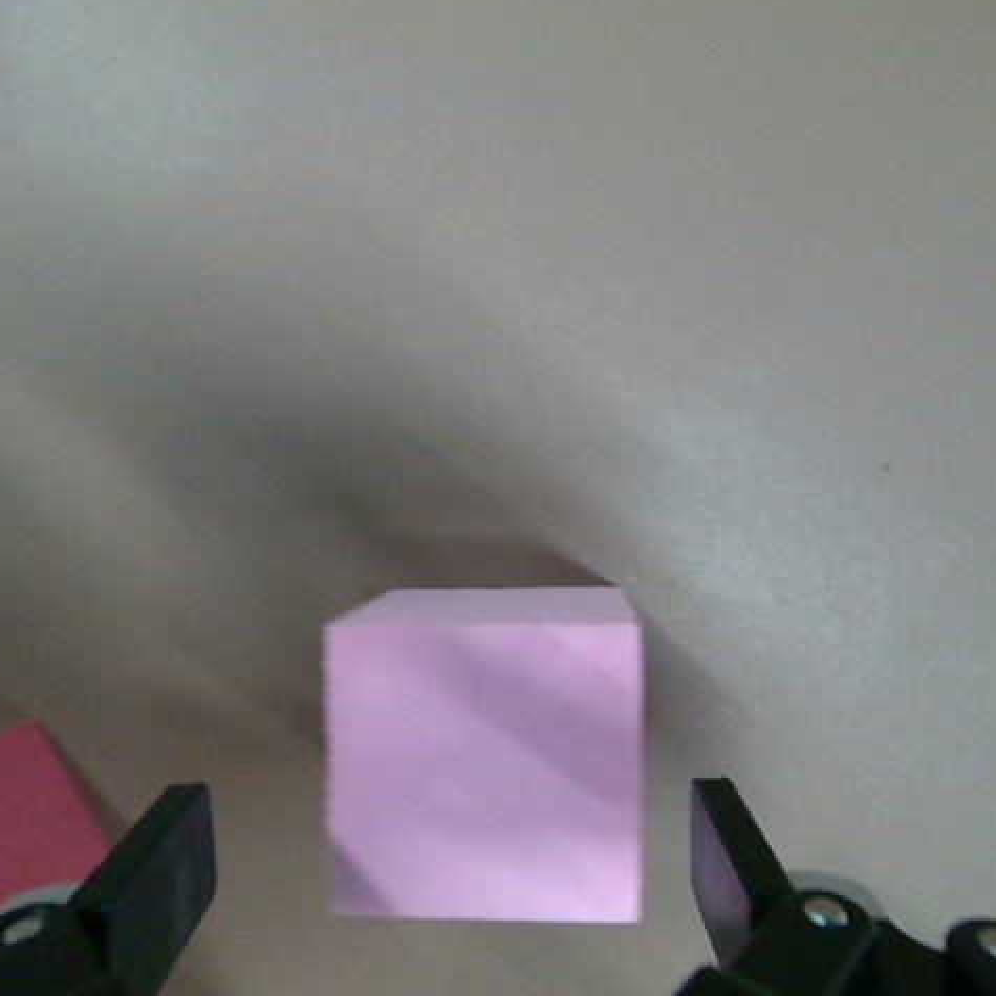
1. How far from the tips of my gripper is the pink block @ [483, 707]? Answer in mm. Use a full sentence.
The distance separating the pink block @ [483, 707] from the fingertips is 18 millimetres.
